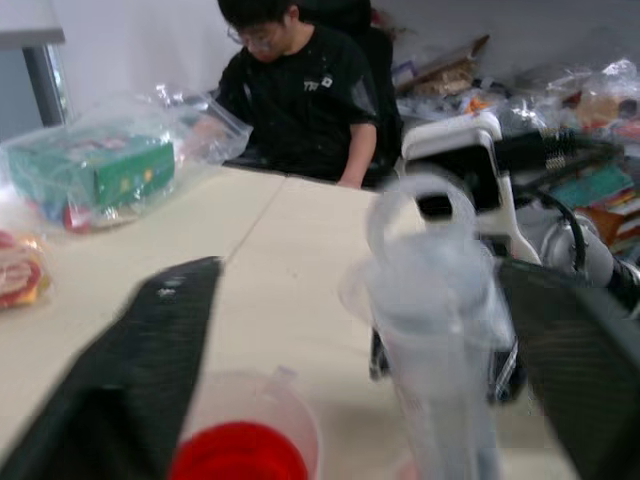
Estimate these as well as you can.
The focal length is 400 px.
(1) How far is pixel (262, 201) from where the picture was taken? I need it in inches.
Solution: The depth is 24.3in.
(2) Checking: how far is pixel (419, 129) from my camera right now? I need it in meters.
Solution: It's roughly 0.188m from the lens.
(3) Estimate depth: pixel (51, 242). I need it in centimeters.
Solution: I'd say 46.9cm.
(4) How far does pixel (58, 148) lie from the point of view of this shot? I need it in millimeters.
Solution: Close to 488mm.
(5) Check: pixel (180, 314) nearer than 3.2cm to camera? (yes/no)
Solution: no
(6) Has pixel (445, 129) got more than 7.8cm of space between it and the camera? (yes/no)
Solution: yes
